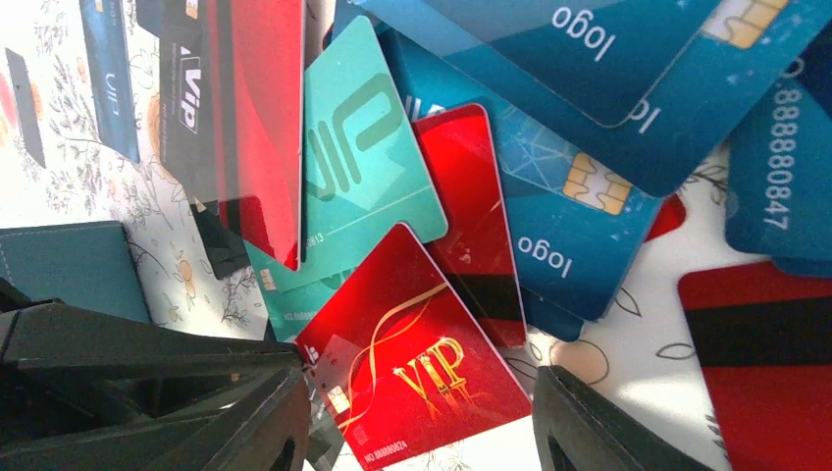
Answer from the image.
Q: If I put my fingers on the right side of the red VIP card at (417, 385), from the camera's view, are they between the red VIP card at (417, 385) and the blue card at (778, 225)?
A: yes
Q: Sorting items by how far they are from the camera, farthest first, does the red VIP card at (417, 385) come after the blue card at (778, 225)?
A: no
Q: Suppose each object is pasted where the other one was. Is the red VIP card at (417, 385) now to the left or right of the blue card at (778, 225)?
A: right
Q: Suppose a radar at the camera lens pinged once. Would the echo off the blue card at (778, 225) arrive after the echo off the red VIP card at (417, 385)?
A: no
